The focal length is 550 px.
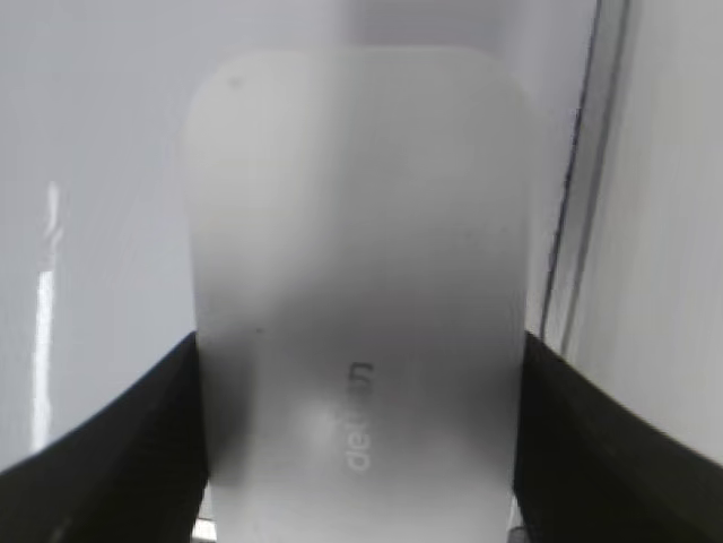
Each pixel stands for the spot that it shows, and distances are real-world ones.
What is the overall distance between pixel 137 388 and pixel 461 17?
0.726ft

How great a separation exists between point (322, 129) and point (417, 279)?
0.106ft

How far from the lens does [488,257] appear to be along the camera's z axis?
0.336ft

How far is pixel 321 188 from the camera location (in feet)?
0.329

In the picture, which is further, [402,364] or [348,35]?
[348,35]

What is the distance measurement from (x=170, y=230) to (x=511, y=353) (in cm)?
21.1

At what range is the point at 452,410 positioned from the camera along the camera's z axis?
0.106 meters

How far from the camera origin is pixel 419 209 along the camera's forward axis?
0.331ft

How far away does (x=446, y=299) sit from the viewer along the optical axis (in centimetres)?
10.3

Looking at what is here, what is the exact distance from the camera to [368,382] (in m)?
0.105

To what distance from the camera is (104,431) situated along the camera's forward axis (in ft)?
0.261

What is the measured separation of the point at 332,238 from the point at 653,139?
0.715 ft

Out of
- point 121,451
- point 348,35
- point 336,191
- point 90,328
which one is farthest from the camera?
point 90,328

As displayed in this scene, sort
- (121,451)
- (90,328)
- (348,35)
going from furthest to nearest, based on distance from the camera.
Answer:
(90,328) → (348,35) → (121,451)

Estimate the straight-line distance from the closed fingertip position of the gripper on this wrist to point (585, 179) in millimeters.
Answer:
185

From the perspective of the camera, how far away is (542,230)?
0.261m

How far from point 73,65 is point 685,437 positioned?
34.9 cm

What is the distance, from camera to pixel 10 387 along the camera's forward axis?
292mm

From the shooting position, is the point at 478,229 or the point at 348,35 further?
the point at 348,35

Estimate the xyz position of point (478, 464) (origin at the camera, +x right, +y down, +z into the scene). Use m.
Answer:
(0.022, 0.042, 0.109)

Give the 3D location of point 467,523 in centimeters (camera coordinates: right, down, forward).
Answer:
(2.0, 5.4, 11.1)

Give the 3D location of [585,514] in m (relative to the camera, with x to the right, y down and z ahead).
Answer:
(0.031, 0.037, 0.079)

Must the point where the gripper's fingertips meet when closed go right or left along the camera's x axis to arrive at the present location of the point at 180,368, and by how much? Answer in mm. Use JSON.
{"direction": "left", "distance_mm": 31}

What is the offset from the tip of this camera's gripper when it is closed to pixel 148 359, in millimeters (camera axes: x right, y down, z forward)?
(-109, 30, 164)

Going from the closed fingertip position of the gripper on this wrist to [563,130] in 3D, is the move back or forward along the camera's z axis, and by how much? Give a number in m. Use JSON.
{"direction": "forward", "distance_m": 0.135}

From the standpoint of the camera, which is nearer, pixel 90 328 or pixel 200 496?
pixel 200 496

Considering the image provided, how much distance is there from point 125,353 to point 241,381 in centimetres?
20.6
